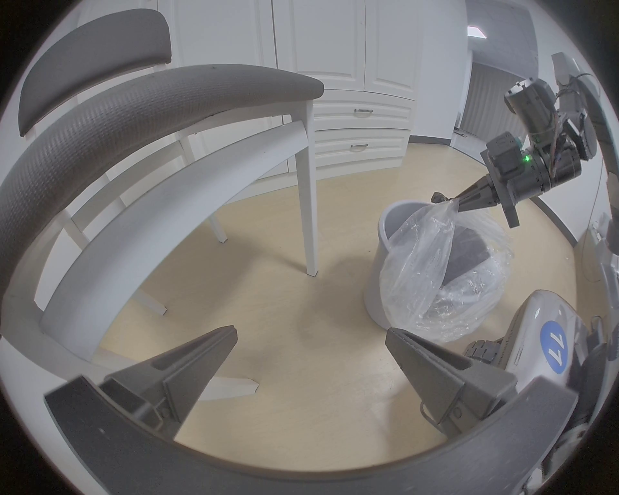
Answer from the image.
Can you measure the surface at x=337, y=250 to the surface at x=300, y=376 in cm? No need to be exact. Tell me briefly. About 37cm, straight-line.
Please verify whether the lens is less than 30cm from the surface at x=162, y=170. Answer yes or no. No.
Compute the depth of the surface at x=300, y=376 in camera coordinates. (Unit: cm) No need to be exact. Tell me briefly. The depth is 31cm.
I want to know how far the surface at x=342, y=323 is from the surface at x=162, y=170. (Unit: cm) No need to be exact. Tell me briefly. About 86cm.
Is the surface at x=343, y=227 more distant from the camera than 48cm? Answer yes or no. Yes.
Roughly how far is the surface at x=343, y=227 from the surface at x=411, y=355 in the actual scene in cm? No need to be exact. Tell me briefly. They're about 57cm apart.
